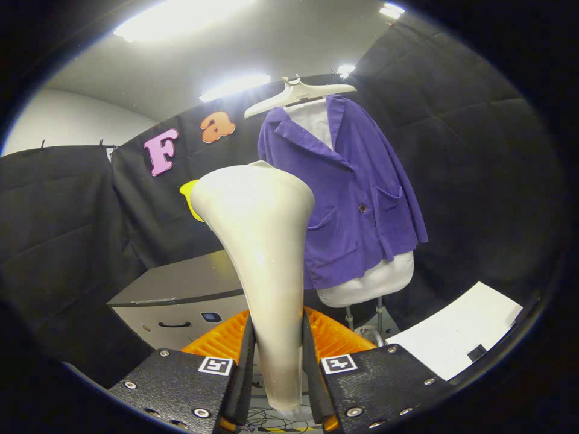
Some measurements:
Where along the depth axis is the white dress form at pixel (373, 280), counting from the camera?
18.8 in.
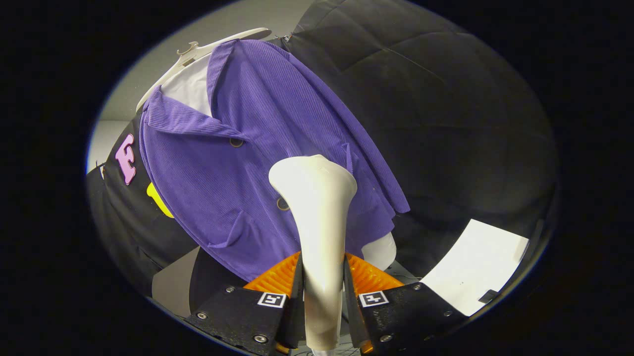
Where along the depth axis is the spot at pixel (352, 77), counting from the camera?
24.3 in.
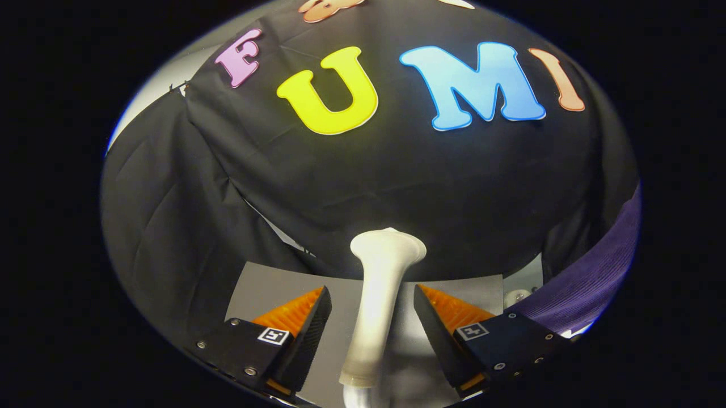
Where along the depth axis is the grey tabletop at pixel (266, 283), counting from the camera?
12.0 in.
